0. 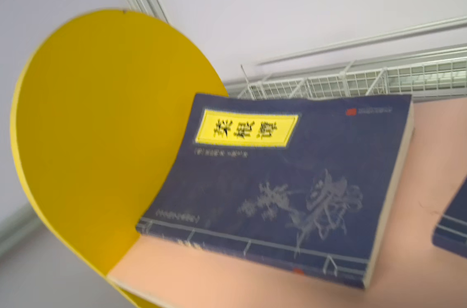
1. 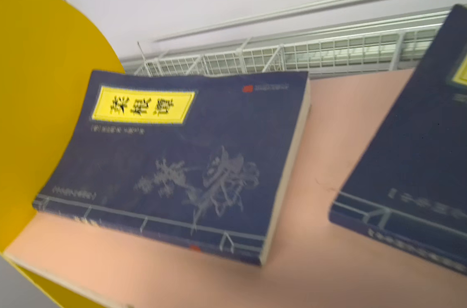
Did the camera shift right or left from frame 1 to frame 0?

left

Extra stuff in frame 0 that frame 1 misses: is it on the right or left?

left

